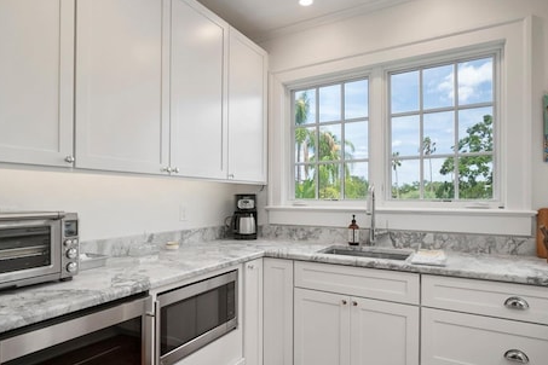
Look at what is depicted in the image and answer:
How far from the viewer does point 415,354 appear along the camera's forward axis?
1.80 m

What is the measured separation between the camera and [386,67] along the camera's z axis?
8.61 ft

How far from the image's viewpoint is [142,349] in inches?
53.0

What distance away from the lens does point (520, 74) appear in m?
2.18

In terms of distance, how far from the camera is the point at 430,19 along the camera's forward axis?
243 centimetres

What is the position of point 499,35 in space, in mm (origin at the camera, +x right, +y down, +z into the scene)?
(1372, -895, 2243)

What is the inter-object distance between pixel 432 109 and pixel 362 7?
0.89m

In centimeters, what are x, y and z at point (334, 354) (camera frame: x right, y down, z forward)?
(35, 101, 201)

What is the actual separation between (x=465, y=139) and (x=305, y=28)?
4.80 feet

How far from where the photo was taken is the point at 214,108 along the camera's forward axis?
2.28 m

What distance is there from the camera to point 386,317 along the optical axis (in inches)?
73.9

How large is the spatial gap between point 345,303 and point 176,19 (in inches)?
73.9

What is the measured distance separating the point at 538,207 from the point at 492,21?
1.17 m

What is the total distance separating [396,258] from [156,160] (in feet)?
5.39

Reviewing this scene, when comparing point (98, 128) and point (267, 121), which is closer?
point (98, 128)

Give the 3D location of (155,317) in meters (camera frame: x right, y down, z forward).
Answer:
(-0.51, 0.57, 1.43)

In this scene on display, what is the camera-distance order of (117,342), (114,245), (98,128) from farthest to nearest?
(114,245)
(98,128)
(117,342)

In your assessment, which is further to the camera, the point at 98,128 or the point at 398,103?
the point at 398,103

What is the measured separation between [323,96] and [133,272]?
6.83 feet

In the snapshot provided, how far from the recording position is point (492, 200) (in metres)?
2.30

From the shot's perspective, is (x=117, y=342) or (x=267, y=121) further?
(x=267, y=121)

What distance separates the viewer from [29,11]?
130cm

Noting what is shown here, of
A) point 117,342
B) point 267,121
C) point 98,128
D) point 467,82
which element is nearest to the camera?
point 117,342
